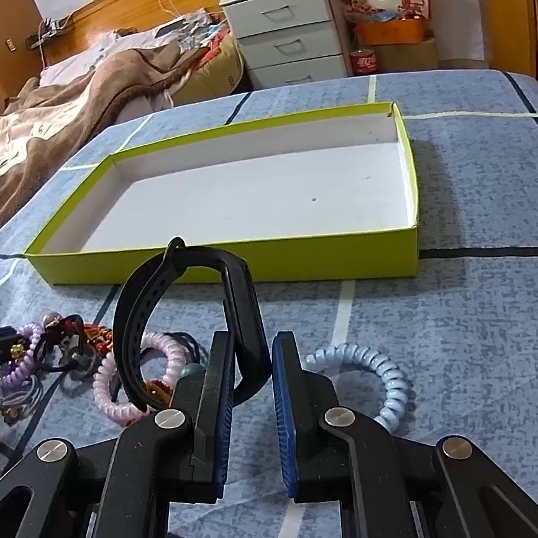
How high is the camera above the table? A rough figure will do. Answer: It's 15 cm up.
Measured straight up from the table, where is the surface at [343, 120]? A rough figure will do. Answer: It's 2 cm up.
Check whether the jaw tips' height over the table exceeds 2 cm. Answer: Yes.
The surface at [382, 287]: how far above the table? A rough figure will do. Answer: Its height is 0 cm.
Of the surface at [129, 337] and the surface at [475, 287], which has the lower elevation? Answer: It's the surface at [475, 287].
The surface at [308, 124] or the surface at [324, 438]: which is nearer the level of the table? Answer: The surface at [308, 124] is lower.
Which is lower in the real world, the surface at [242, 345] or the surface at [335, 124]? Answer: The surface at [335, 124] is lower.
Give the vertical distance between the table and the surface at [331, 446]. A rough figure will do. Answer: It's 7 cm up.
